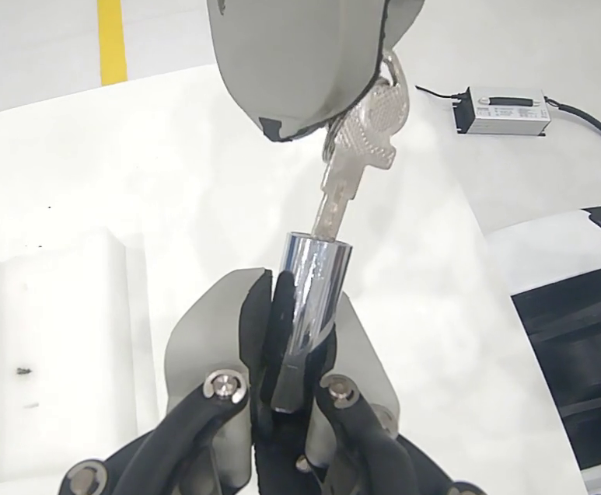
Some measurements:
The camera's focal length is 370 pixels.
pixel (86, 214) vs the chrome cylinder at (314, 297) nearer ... chrome cylinder at (314, 297)
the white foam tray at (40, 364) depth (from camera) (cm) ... 33.5
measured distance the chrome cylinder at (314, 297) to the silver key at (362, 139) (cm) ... 4.5
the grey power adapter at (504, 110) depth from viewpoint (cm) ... 128.2
